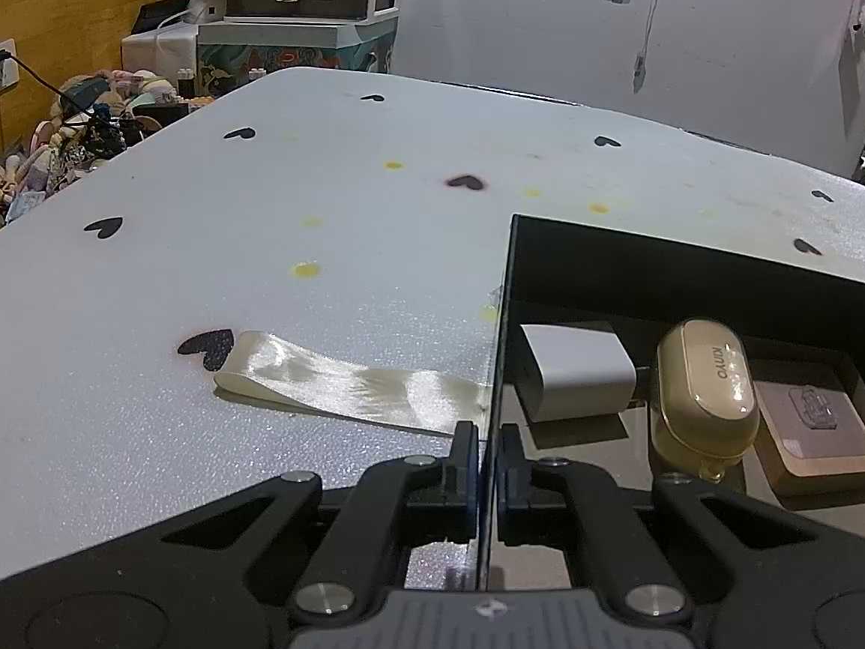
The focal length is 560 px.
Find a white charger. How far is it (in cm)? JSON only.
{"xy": [576, 372], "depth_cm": 21.5}
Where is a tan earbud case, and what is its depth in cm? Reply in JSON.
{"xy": [703, 393], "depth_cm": 19.9}
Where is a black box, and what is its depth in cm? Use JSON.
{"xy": [686, 276], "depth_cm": 23.9}
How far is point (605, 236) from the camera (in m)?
0.231
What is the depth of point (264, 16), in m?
0.924
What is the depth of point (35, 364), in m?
0.202
